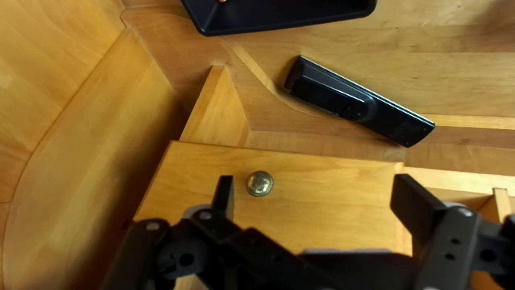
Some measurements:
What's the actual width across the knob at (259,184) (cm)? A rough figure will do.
Approximately 2 cm

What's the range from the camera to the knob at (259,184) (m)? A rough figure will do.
Approximately 0.22 m

